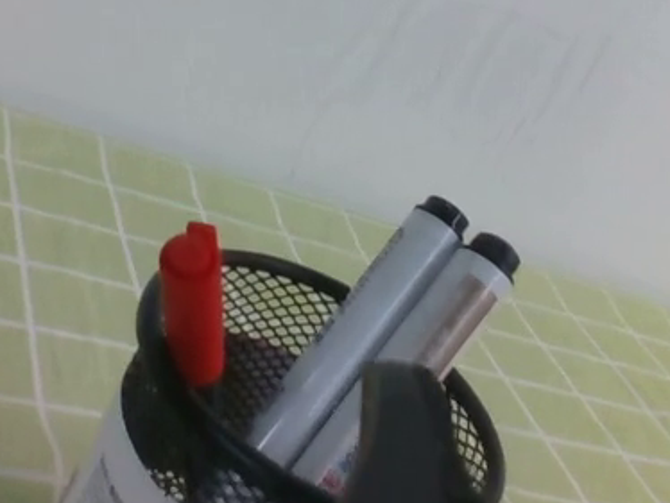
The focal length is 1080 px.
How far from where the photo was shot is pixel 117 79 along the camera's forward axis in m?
0.520

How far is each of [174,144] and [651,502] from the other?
278 millimetres

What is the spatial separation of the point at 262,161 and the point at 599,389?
0.672 feet

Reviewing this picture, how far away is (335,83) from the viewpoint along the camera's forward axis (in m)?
0.556

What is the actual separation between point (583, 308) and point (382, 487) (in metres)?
0.570

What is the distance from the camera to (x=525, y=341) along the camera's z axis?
56.5 centimetres

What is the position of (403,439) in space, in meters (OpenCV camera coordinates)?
(0.006, 0.016, 0.094)

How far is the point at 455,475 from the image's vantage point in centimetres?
8.9

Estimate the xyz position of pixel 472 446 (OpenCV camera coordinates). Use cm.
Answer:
(3.2, 4.6, 26.1)

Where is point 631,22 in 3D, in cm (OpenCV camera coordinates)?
(15.5, -12.1, 58.5)

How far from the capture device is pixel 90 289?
0.414 m

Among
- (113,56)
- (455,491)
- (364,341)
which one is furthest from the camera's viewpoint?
(113,56)

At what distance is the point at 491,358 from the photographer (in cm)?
52.8

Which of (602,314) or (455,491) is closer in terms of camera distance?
(455,491)

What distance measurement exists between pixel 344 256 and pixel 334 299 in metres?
0.260

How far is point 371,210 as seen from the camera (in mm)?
609

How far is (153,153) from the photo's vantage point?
54.4 cm

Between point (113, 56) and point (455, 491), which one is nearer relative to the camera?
point (455, 491)

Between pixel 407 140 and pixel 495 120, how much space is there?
0.164ft

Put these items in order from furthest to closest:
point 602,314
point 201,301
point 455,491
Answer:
point 602,314
point 201,301
point 455,491

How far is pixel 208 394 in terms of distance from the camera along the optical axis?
0.224 metres

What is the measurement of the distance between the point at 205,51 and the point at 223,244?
100mm

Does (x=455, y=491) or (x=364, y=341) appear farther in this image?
(x=364, y=341)
